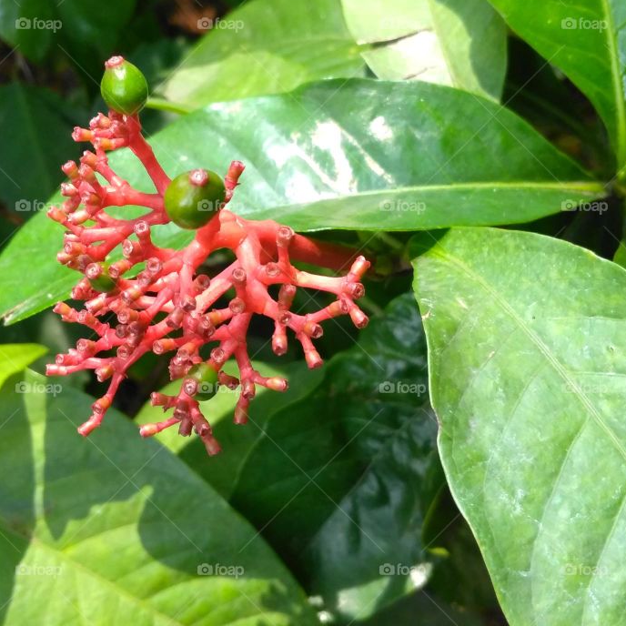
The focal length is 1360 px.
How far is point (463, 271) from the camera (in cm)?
18.4
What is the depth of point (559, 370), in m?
0.17
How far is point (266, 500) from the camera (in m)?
0.22
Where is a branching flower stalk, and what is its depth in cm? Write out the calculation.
Pixel: (175, 280)
Edge pixels: (74, 130), (276, 389)
Size in the image = sqrt((276 - 74)^2 + (389 - 130)^2) = 328 px
Real size ≈ 4.3 cm
Depth = focal length * real size / size in the image = 1360 * 4.3 / 328 = 17.8 cm
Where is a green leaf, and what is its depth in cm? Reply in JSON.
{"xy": [326, 175], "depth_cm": 19.8}
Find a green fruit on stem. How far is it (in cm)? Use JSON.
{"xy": [194, 197], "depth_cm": 16.5}
